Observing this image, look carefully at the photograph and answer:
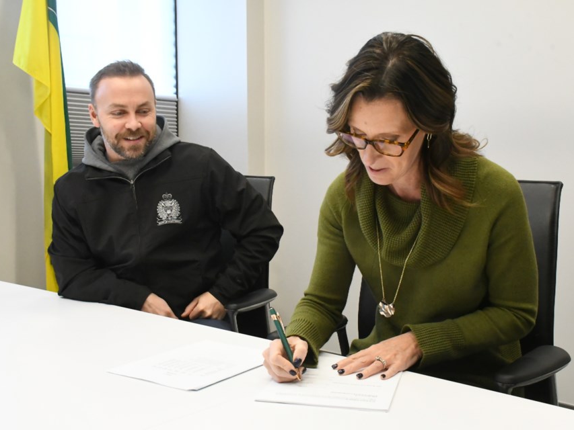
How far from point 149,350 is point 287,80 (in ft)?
7.92

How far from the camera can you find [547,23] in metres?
2.50

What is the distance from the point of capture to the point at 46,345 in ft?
4.50

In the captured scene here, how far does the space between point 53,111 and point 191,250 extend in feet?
3.48

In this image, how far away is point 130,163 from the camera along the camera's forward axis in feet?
7.01

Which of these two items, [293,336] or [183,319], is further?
[183,319]

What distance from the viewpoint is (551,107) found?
2.52 metres

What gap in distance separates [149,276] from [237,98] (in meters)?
1.71

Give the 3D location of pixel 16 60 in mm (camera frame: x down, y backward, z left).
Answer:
(-663, -2580, 1161)

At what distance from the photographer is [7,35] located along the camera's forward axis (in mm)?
2710

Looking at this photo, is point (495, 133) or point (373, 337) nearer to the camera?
point (373, 337)

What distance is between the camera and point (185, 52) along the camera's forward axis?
371 cm

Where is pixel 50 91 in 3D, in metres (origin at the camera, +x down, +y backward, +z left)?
(-0.54, -2.64, 1.04)

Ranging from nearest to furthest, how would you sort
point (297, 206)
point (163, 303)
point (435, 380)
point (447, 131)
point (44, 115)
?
point (435, 380) → point (447, 131) → point (163, 303) → point (44, 115) → point (297, 206)

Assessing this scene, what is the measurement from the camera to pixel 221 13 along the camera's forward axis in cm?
351

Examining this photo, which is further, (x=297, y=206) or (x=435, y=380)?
(x=297, y=206)

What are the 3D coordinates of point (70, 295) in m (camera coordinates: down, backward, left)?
(0.25, -1.86, 0.67)

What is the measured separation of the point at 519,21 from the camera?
8.47 ft

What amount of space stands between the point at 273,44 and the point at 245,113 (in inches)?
17.8

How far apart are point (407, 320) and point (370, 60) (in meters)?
0.64

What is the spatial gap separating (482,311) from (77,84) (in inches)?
101

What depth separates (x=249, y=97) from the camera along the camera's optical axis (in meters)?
3.47

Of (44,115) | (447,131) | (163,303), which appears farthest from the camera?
(44,115)
